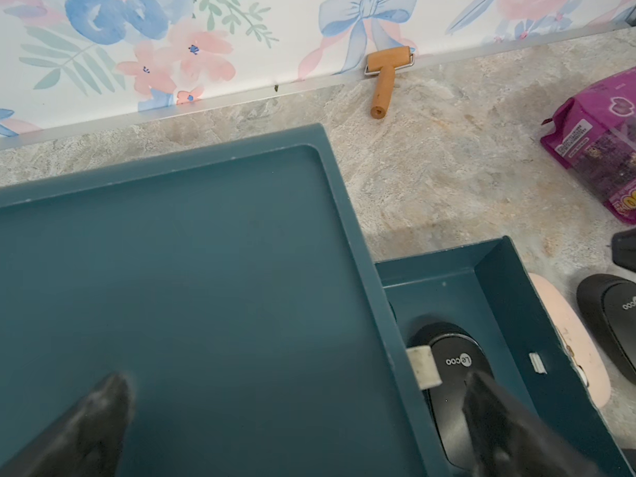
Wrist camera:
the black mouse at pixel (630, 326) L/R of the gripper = Right.
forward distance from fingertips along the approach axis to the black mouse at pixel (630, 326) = 0.151 m.
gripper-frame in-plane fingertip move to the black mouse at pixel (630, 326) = Right by 0.280 m / down by 0.143 m.
